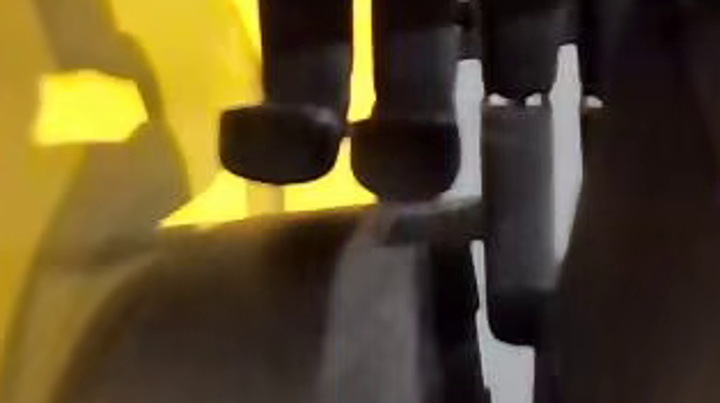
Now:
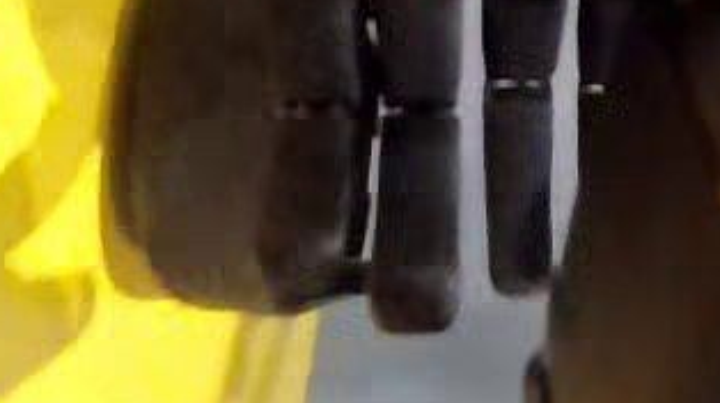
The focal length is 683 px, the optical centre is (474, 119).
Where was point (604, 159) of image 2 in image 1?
on the gripper
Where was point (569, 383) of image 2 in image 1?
on the gripper
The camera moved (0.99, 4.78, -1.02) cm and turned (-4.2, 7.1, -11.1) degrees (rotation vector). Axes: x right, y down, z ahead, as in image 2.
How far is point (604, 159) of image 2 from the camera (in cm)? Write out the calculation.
Match in image 1: it moves with the camera, so can't triangulate
Depth by eye ≈ 6.6 cm
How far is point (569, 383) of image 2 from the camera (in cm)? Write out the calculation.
Match in image 1: it moves with the camera, so can't triangulate
Depth by eye ≈ 7.4 cm
